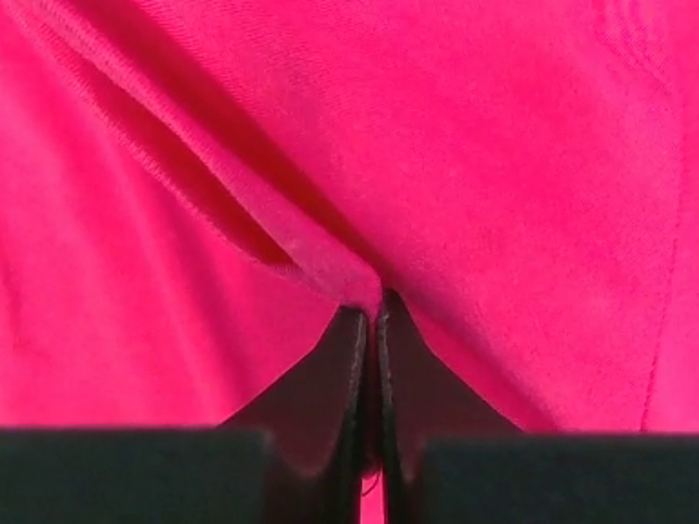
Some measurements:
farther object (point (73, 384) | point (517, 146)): point (73, 384)
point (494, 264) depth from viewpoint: 16.4 cm
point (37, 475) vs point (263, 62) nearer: point (37, 475)
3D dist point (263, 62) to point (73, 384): 11.5 cm
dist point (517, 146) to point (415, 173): 2.5 cm
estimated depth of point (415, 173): 16.4 cm
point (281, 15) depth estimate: 17.5 cm
